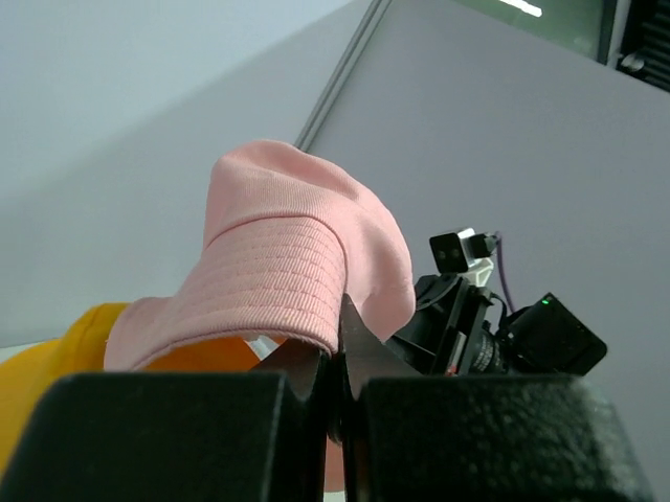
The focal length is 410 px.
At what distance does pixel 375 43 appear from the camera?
913 millimetres

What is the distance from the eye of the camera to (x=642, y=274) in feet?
2.25

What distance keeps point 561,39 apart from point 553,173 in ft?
8.32

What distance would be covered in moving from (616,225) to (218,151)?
29.46 inches

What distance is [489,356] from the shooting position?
0.36 meters

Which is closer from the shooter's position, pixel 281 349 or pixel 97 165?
pixel 281 349

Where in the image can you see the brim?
[274, 277]

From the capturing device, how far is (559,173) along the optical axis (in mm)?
743

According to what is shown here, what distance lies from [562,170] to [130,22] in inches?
29.13

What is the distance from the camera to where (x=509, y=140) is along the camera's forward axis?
2.568 feet

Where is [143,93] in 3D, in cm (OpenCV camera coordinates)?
(-30.6, -25.3, 63.7)

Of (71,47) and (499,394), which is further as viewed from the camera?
(71,47)

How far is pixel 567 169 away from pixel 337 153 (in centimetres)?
48.1

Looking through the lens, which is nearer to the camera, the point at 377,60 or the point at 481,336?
the point at 481,336

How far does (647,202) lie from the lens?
0.68 metres

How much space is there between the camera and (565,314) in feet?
1.20

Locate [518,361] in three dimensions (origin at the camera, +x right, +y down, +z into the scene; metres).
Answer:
(0.169, 0.100, 0.381)

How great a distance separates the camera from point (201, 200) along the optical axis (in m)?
0.86
